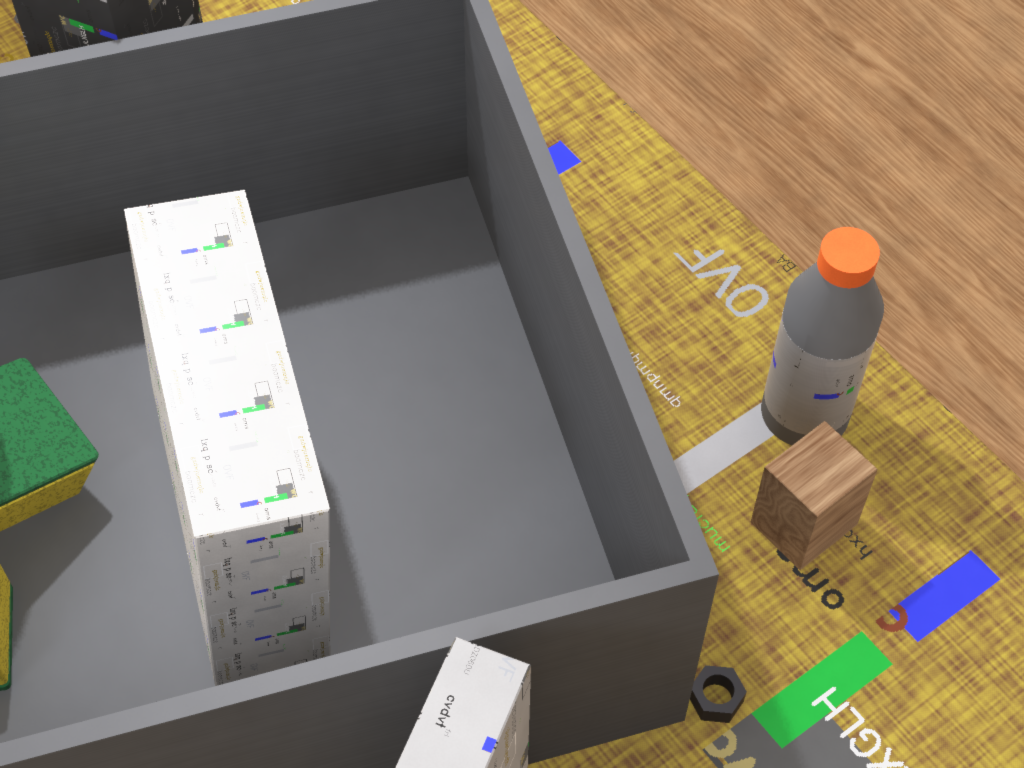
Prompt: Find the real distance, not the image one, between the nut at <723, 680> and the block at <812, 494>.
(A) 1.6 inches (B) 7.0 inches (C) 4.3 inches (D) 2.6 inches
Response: C

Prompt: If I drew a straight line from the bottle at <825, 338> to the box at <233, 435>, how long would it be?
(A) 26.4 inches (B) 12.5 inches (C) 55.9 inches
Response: B

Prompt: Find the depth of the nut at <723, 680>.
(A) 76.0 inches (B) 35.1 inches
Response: B

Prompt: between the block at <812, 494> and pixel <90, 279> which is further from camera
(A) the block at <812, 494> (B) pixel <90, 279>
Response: B

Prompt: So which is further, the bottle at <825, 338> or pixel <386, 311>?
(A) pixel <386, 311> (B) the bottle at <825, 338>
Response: A

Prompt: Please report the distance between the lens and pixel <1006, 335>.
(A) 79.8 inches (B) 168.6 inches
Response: A

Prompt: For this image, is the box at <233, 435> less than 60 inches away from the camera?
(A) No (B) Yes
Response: B

